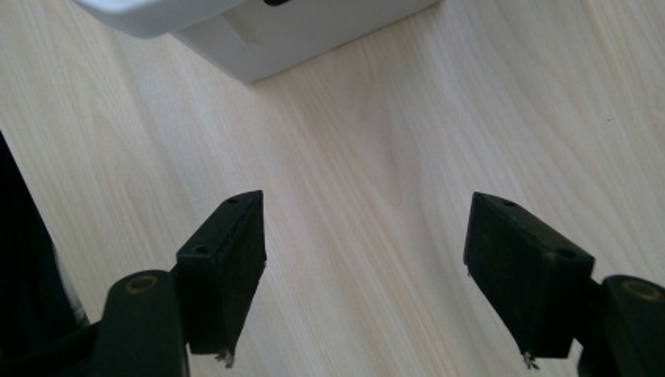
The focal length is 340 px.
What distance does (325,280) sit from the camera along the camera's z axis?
0.236m

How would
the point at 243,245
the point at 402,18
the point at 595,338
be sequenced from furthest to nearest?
the point at 402,18 > the point at 243,245 > the point at 595,338

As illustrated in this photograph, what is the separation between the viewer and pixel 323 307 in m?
0.237

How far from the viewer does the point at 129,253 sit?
0.242m

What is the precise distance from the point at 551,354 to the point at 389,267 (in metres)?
0.165

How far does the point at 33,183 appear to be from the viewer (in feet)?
0.797

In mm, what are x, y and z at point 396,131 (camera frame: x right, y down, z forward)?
(43, -38, 230)

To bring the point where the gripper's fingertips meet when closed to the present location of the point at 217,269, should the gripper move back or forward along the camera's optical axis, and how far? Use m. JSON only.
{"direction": "back", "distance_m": 0.045}

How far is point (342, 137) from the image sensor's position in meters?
0.232

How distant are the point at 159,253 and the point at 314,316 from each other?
0.388ft

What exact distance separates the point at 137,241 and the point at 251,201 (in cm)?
19.0

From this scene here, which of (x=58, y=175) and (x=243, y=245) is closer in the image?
(x=243, y=245)

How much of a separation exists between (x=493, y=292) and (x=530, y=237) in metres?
0.020

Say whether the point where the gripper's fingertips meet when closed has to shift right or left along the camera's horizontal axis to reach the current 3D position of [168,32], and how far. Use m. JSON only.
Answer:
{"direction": "left", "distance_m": 0.065}

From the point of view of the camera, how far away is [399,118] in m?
0.230

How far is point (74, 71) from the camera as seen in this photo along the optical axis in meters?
0.239

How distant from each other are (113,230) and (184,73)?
0.122 m

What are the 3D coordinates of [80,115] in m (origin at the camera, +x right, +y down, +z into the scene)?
(-0.178, -0.052, 0.240)

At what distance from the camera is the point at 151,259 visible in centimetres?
24.1

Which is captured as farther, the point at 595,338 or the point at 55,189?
the point at 55,189

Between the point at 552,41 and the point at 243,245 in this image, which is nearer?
the point at 243,245

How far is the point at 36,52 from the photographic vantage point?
9.43 inches

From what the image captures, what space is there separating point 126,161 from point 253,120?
95 mm

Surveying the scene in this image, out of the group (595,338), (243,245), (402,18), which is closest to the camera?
(595,338)

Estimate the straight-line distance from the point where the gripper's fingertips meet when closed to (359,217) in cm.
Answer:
12.2

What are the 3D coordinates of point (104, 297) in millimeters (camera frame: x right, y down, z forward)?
(-164, 79, 244)

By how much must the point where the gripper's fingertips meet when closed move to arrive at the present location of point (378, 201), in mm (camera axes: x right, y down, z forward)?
(23, 3, 120)
